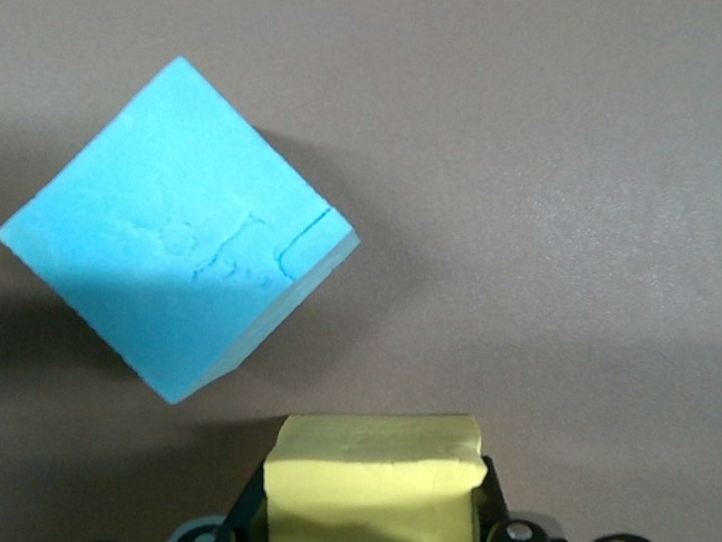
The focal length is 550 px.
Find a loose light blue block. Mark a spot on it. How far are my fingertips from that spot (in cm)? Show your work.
Where the fingertips would meet: pixel (376, 480), depth ≈ 16.4 cm
Loose light blue block: pixel (176, 268), depth ≈ 13.1 cm
Forward = object depth - fingertip depth = 13.1 - 16.4 = -3.3 cm
Right of the fingertips ≈ -4.6 cm
Down from the fingertips ≈ -6.3 cm
Total distance = sqrt(forward^2 + right^2 + down^2) = sqrt((-3.3)^2 + (-4.6)^2 + (-6.3)^2) = 8.5 cm
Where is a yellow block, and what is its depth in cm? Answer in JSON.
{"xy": [374, 494], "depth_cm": 12.9}
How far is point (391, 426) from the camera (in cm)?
17.4
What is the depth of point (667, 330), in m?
0.199
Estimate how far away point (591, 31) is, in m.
0.196
